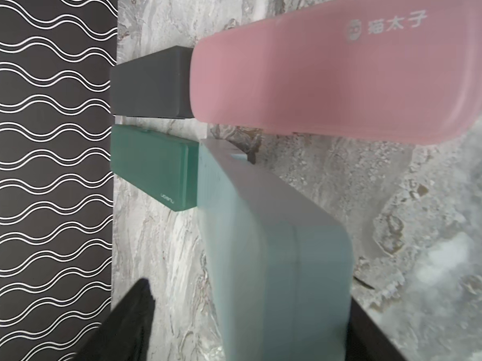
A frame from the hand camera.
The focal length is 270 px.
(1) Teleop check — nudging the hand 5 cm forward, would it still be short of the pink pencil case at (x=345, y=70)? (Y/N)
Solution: Y
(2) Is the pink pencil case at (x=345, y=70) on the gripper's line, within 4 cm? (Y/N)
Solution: N
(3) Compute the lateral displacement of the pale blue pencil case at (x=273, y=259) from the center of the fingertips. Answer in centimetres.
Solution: 0.8 cm to the right or so.
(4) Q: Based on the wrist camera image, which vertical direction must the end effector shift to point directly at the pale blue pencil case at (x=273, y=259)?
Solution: Shift up, then it points at the pale blue pencil case at (x=273, y=259).
